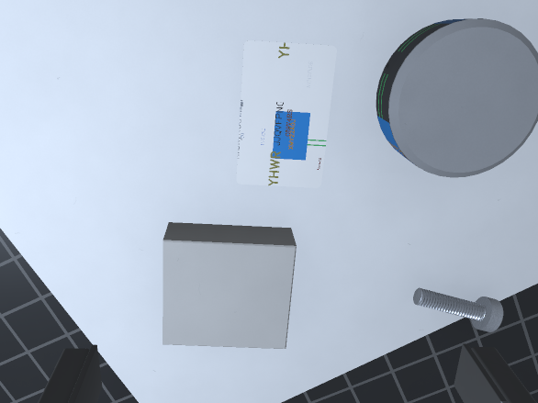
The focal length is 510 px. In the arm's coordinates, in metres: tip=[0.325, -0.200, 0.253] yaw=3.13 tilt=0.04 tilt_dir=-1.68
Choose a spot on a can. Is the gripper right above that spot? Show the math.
Can: pixel (459, 95)
Going straight down, the gripper lands at: (248, 143)
Error right in the picture ≈ 0.112 m
Error up in the picture ≈ 0.033 m
Picture right, in the arm's axes = (cos(yaw), sin(yaw)) = (cos(3.13), sin(3.13)) = (-1.000, 0.012)
Picture up, in the arm's axes = (-sin(yaw), cos(yaw)) = (-0.012, -1.000)
Move = error right × picture right + error up × picture up = 0.112 × (-1.000, 0.012) + 0.033 × (-0.012, -1.000) = (-0.112, -0.032) m
New position = tip + move = (0.325, -0.200) + (-0.112, -0.032) = (0.213, -0.232) m
Distance to move = √((-0.112)² + (-0.032)²) = 0.116 m
Lined up (within 0.02 m)? 0.116 ≥ 0.02, so no
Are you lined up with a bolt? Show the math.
Bolt: pixel (477, 310)
Going straight down, the gripper lands at: (248, 143)
Error right in the picture ≈ 0.154 m
Error up in the picture ≈ -0.109 m
Picture right, in the arm's axes = (cos(yaw), sin(yaw)) = (cos(3.13), sin(3.13)) = (-1.000, 0.012)
Picture up, in the arm's axes = (-sin(yaw), cos(yaw)) = (-0.012, -1.000)
Move = error right × picture right + error up × picture up = 0.154 × (-1.000, 0.012) + (-0.109) × (-0.012, -1.000) = (-0.153, 0.111) m
New position = tip + move = (0.325, -0.200) + (-0.153, 0.111) = (0.172, -0.089) m
Distance to move = √((-0.153)² + 0.111²) = 0.189 m
Lined up (within 0.02 m)? 0.189 ≥ 0.02, so no
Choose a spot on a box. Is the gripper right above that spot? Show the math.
Box: pixel (227, 285)
Going straight down, the gripper lands at: (248, 143)
Error right in the picture ≈ -0.013 m
Error up in the picture ≈ -0.081 m
Picture right, in the arm's axes = (cos(yaw), sin(yaw)) = (cos(3.13), sin(3.13)) = (-1.000, 0.012)
Picture up, in the arm's axes = (-sin(yaw), cos(yaw)) = (-0.012, -1.000)
Move = error right × picture right + error up × picture up = -0.013 × (-1.000, 0.012) + (-0.081) × (-0.012, -1.000) = (0.014, 0.081) m
New position = tip + move = (0.325, -0.200) + (0.014, 0.081) = (0.339, -0.119) m
Distance to move = √(0.014² + 0.081²) = 0.082 m
Lined up (within 0.02 m)? 0.082 ≥ 0.02, so no
